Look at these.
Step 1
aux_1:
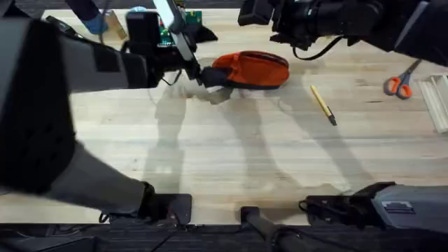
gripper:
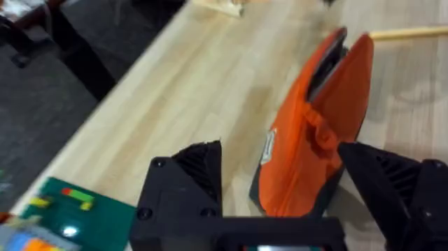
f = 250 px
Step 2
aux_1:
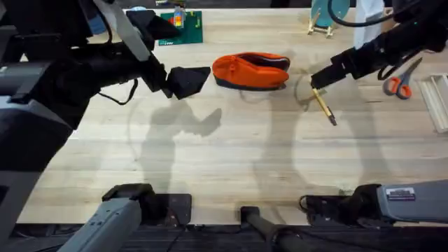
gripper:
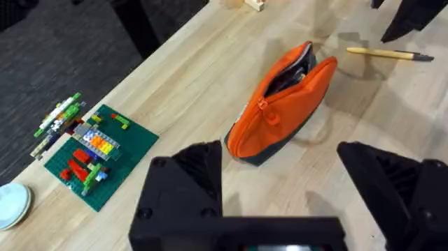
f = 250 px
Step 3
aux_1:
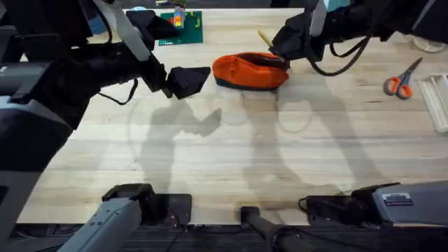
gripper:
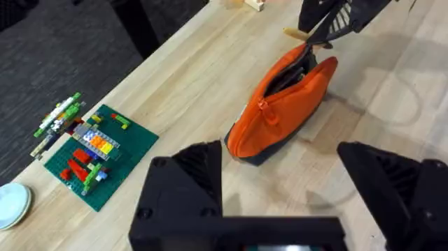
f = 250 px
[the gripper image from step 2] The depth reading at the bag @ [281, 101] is 37cm.
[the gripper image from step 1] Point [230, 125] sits 35cm from the camera.
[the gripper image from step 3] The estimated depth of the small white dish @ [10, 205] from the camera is 44cm.
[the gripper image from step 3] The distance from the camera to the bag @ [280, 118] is 38cm.
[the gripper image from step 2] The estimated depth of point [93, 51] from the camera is 202cm.
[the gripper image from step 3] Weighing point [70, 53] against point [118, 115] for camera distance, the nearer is point [118, 115].
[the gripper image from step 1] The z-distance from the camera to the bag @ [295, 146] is 22cm.
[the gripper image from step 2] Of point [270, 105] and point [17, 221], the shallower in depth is point [270, 105].
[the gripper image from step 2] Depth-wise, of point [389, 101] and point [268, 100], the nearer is point [268, 100].
